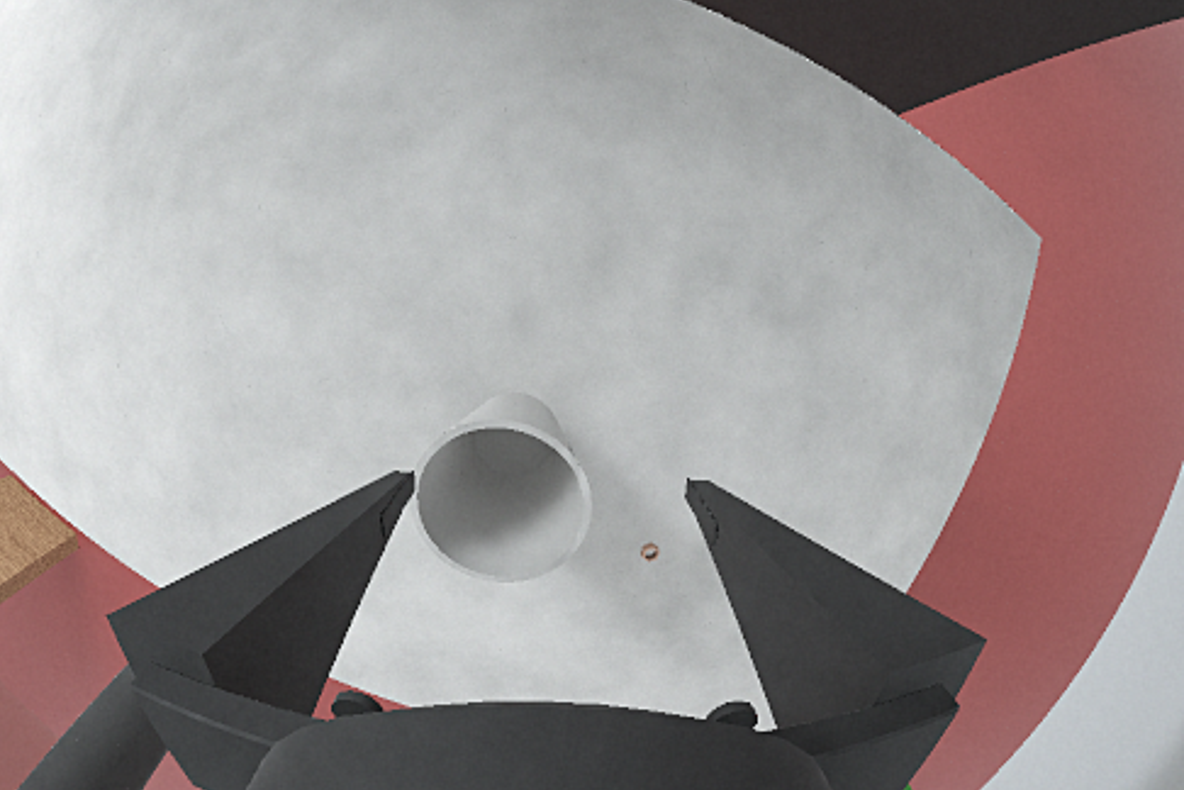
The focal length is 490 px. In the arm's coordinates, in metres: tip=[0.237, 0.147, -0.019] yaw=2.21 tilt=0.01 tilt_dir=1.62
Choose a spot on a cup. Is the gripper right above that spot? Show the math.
Cup: at (503, 493)
Going straight down, the gripper lands at: (550, 444)
Gap right in the picture ~ -0.023 m
Gap up in the picture ~ -0.049 m
Picture right, in the arm's axes = (cos(yaw), sin(yaw)) = (cos(2.21), sin(2.21)) = (-0.597, 0.803)
Picture up, in the arm's axes = (-sin(yaw), cos(yaw)) = (-0.803, -0.597)
Move = gap right * picture right + gap up * picture up = -0.023 * (-0.597, 0.803) + (-0.049) * (-0.803, -0.597) = (0.053, 0.011) m
Target = tip + move = (0.237, 0.147) + (0.053, 0.011) = (0.290, 0.158) m
Length of the move = sqrt(0.053**2 + 0.011**2) = 0.054 m
Lined up (within 0.02 m)? 0.054 >= 0.02, so no
